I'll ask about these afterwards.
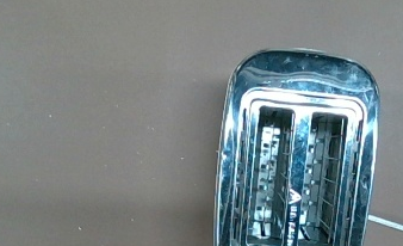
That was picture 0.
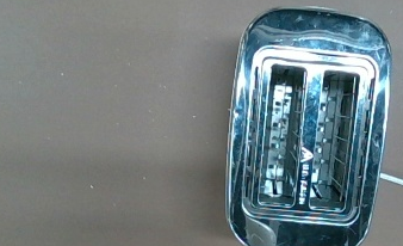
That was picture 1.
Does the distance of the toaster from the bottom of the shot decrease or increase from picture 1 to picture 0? decrease
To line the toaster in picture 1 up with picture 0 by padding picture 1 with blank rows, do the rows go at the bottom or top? top
